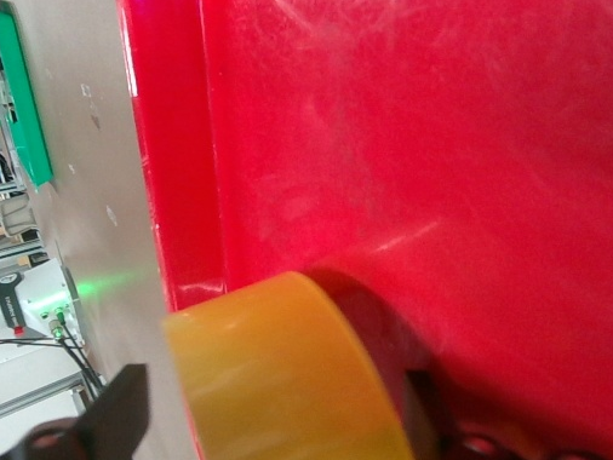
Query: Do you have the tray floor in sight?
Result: yes
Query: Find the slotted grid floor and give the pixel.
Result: This photo doesn't show any slotted grid floor.
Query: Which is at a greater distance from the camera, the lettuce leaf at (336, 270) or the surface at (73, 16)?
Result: I'd need a view that shows the lettuce leaf, and this one doesn't.
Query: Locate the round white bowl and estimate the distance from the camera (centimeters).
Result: I can't see the round white bowl here.
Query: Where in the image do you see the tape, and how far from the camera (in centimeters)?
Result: (287, 391), 12.1 centimeters
